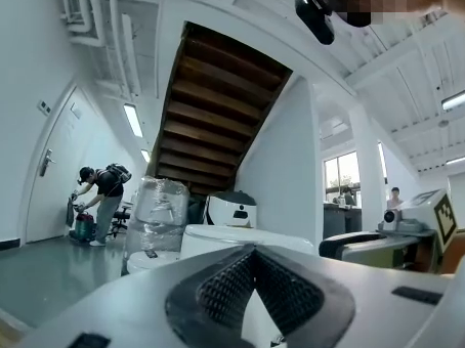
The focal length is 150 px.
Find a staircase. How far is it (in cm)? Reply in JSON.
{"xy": [225, 86], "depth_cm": 172.7}
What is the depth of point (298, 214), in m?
1.342
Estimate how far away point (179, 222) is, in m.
1.410
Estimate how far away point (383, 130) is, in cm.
227.4
